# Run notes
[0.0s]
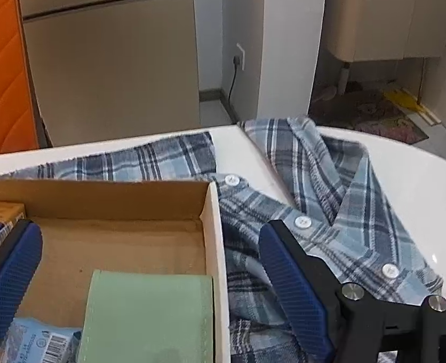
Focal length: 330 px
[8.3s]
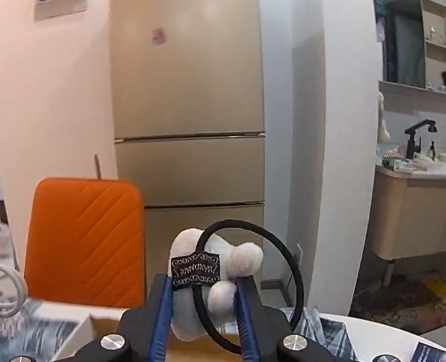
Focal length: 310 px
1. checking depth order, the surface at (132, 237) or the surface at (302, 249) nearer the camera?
From the camera's viewpoint, the closer of the surface at (132, 237) and the surface at (302, 249) is the surface at (132, 237).
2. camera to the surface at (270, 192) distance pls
The surface at (270, 192) is at a depth of 166.2 cm.
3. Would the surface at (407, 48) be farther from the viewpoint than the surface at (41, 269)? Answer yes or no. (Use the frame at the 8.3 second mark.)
yes
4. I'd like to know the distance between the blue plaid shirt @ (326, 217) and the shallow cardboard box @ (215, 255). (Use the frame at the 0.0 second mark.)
The Euclidean distance from the blue plaid shirt @ (326, 217) to the shallow cardboard box @ (215, 255) measures 11.0 cm.
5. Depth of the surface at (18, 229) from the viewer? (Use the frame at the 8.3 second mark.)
From where the picture was taken, the surface at (18, 229) is about 162.7 cm away.
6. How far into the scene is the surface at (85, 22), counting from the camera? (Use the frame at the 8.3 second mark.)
The surface at (85, 22) lies at roughly 137.2 cm from the camera.
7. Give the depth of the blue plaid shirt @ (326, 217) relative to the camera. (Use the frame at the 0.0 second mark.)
The camera sees the blue plaid shirt @ (326, 217) at a depth of 25.0 cm.
